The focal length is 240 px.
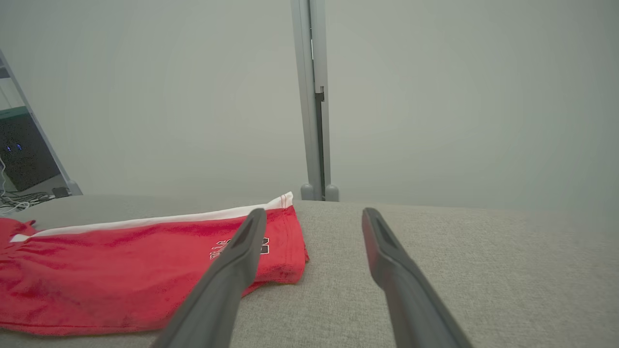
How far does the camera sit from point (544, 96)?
47.1cm

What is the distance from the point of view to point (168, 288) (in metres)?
0.18

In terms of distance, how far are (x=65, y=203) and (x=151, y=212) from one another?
0.24 m

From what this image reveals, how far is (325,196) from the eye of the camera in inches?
27.71

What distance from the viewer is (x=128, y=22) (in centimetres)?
59.2

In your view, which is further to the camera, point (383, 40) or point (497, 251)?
point (383, 40)

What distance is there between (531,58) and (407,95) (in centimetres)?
23.7

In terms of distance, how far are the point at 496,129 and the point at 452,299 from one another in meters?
0.50

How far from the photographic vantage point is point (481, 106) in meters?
0.51

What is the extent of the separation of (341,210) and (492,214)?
19.8cm

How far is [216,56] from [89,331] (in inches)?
24.11

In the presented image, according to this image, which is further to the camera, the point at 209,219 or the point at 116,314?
the point at 209,219

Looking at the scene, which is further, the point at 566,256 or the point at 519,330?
the point at 566,256

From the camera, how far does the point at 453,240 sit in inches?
10.22

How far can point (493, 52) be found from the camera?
45.9 cm

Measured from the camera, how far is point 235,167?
734 millimetres

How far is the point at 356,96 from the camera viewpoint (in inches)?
22.08

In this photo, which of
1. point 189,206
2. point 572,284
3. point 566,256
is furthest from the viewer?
point 189,206

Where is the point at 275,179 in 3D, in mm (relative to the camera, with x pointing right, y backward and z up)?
(-100, -722, 44)

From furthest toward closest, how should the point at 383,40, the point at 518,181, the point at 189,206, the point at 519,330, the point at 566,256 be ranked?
the point at 518,181 → the point at 383,40 → the point at 189,206 → the point at 566,256 → the point at 519,330

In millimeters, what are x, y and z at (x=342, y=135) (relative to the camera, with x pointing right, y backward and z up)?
(85, -613, 149)

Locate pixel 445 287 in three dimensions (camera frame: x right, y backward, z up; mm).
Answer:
(117, -203, -81)

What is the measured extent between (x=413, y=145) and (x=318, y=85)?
0.894 feet
